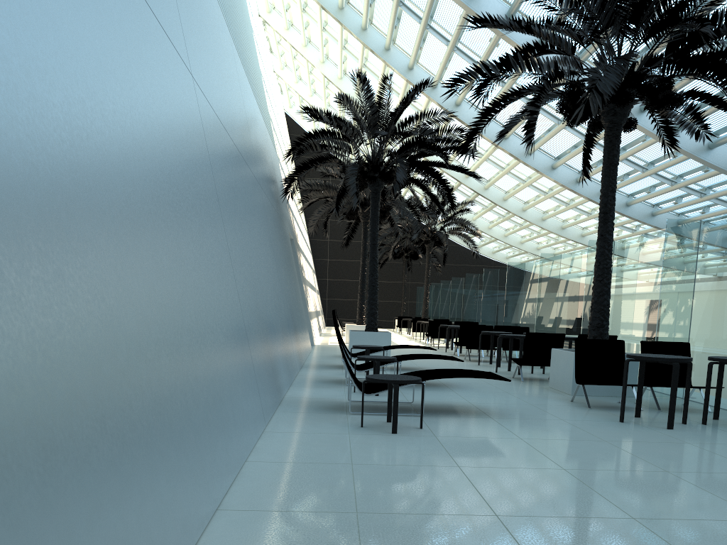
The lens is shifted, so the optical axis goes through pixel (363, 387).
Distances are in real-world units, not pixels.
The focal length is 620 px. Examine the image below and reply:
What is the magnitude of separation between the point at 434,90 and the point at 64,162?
66.8 feet

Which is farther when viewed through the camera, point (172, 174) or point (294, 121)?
point (294, 121)

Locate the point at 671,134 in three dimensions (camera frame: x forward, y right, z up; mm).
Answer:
(10858, 5399, 4443)

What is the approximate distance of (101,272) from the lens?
96.3 inches

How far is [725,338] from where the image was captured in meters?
8.41

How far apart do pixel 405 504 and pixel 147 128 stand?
2.69 meters

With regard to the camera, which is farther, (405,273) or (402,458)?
(405,273)

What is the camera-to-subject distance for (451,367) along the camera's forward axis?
13218mm

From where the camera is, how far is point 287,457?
485cm

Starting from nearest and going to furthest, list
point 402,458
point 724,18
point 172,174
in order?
point 172,174 < point 402,458 < point 724,18

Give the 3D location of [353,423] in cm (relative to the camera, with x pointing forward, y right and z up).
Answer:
(640, -11, -37)

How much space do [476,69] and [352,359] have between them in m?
6.98

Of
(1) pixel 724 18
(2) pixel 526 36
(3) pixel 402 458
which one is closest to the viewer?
(3) pixel 402 458

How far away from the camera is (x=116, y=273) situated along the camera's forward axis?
2.62m

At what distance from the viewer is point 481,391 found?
9.42 m

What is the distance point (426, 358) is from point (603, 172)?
155 inches

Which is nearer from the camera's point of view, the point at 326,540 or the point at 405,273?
the point at 326,540

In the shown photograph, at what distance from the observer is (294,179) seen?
1433cm

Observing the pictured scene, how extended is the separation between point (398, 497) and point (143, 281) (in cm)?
199

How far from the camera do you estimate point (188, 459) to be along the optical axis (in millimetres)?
3163

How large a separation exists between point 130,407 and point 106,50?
1.90 metres

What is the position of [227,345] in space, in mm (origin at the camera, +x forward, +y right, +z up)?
(4819, -1059, 330)

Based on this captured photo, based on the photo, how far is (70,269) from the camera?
216 cm
